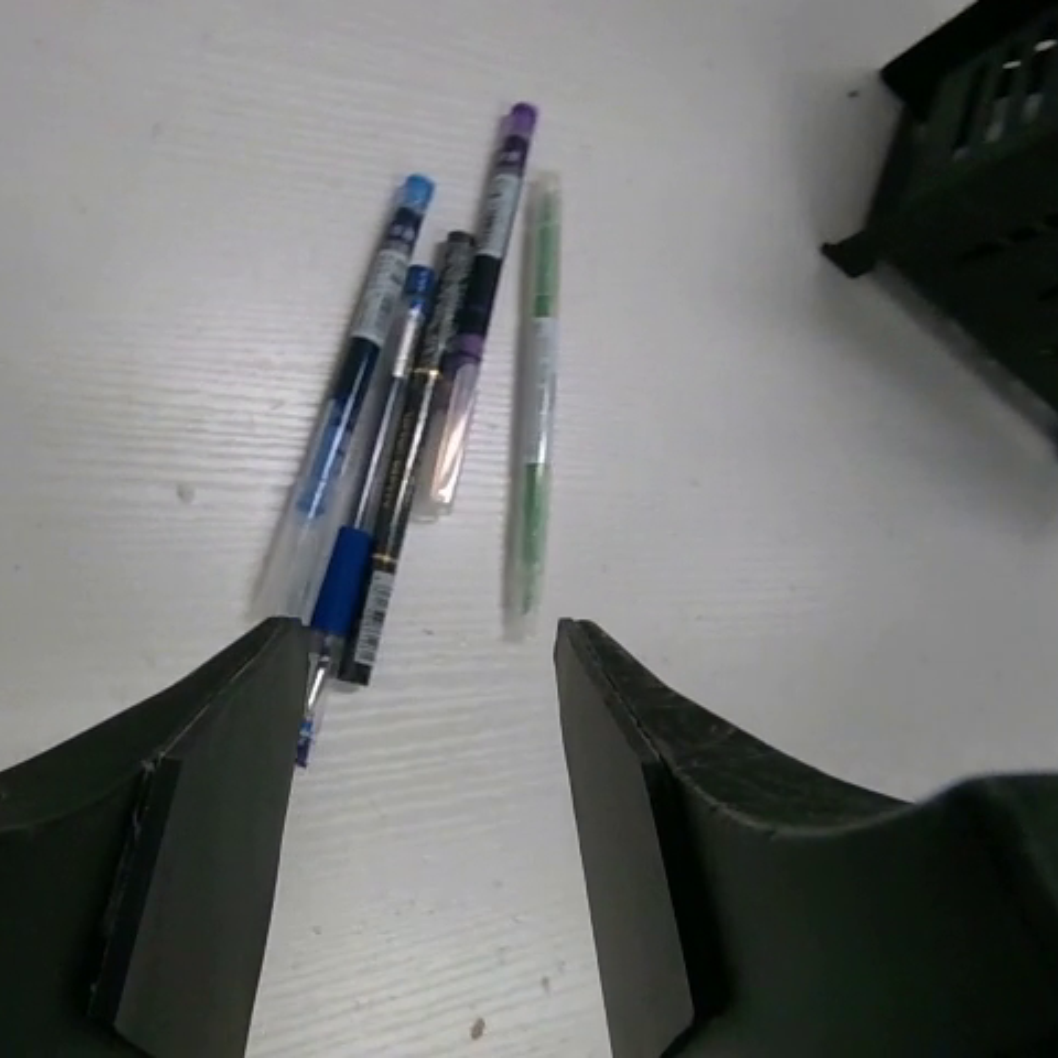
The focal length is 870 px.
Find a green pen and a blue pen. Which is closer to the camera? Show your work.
Green pen: at (541, 336), depth: about 27.6 cm
Blue pen: at (311, 516), depth: about 23.7 cm
Depths: 23.7 < 27.6
Closer to the camera: blue pen
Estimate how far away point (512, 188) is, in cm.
27.5
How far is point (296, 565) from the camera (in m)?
0.238
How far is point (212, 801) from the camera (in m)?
0.095
